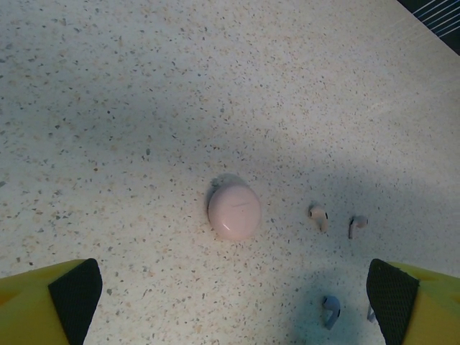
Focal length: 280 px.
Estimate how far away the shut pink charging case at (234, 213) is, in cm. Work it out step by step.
Actual size: about 4.6 cm
Edge pixels: (234, 184), (234, 239)
Apparent size = 239 - 184 = 55 px
Depth = focal length * actual size / apparent size = 280 * 4.6 / 55 = 23.4 cm
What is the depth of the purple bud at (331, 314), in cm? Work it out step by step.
Actual size: about 3.0 cm
Edge pixels: (331, 296), (331, 327)
Apparent size = 327 - 296 = 31 px
Depth = focal length * actual size / apparent size = 280 * 3.0 / 31 = 27.1 cm
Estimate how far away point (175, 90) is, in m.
0.246
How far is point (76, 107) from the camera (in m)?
0.201
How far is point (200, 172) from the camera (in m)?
0.245
